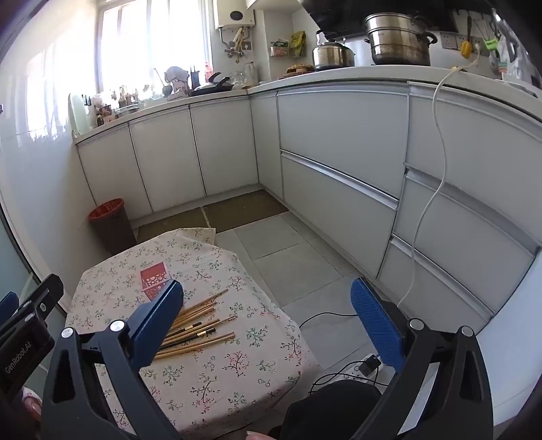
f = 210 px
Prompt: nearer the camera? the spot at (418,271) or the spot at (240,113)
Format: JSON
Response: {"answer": "spot at (418,271)"}

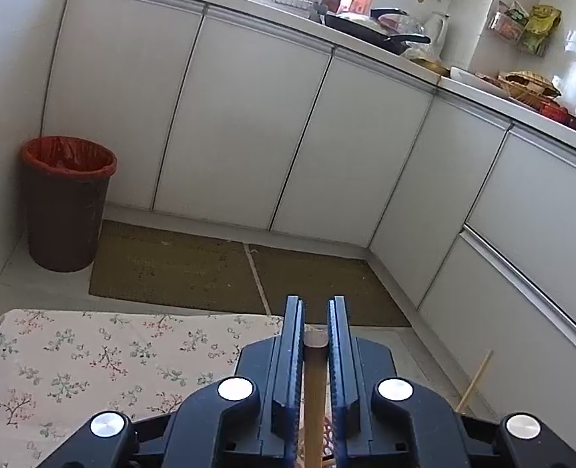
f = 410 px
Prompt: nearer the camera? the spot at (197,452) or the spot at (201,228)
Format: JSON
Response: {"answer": "spot at (197,452)"}

